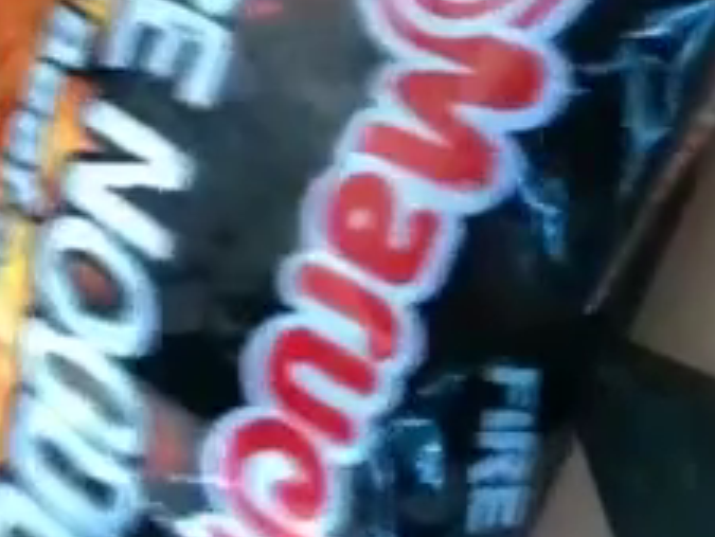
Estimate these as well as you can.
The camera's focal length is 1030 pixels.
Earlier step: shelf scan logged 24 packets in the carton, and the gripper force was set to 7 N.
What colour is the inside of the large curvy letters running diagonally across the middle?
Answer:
Red
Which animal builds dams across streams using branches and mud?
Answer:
A beaver
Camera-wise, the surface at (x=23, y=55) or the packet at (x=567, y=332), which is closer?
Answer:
packet at (x=567, y=332)
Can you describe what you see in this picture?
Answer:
A close, blurry view of a shiny, mostly black noodle packet turned on its side, with large lettering across it and some tan surface showing at the right.
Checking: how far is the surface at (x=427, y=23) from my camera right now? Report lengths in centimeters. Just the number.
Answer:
8.7
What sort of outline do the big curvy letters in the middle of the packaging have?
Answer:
They have a thick, pale white outline around them.
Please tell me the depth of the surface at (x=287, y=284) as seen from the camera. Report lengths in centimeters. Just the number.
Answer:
9.4
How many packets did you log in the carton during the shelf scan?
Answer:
24 packets
